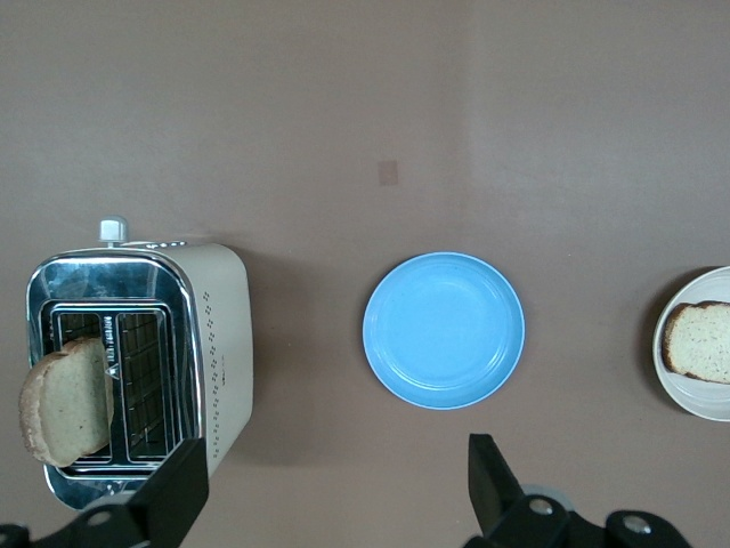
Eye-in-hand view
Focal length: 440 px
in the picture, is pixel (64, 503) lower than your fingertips yes
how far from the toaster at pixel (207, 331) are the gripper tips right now ~0.28 m
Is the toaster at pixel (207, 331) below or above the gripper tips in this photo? above
